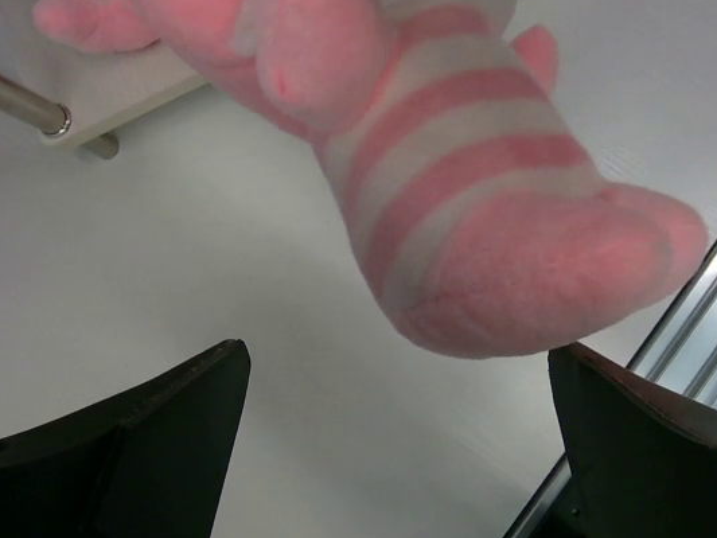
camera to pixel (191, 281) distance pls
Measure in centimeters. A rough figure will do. Roughly 49 centimeters.
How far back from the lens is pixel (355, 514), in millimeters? Pixel (355, 514) sits about 429 millimeters away.
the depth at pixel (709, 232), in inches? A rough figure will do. Close to 16 inches.
